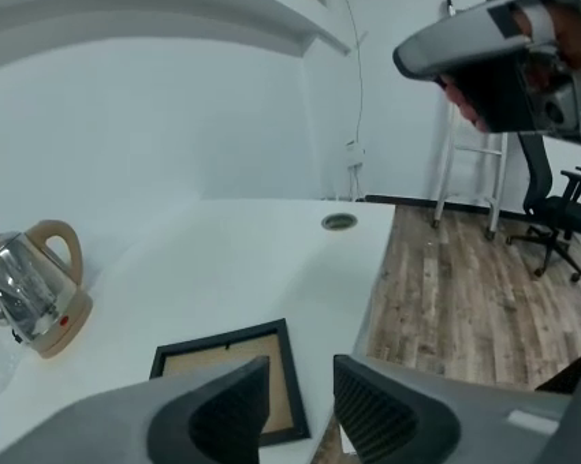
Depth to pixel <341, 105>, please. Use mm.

roughly 1573 mm

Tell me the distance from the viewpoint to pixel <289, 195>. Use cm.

roughly 114.9 cm

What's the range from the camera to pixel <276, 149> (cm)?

roughly 101.0 cm

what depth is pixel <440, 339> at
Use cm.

roughly 78.4 cm

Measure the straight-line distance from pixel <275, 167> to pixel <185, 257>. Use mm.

roughly 747 mm

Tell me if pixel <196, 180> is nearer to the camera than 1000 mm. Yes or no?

yes

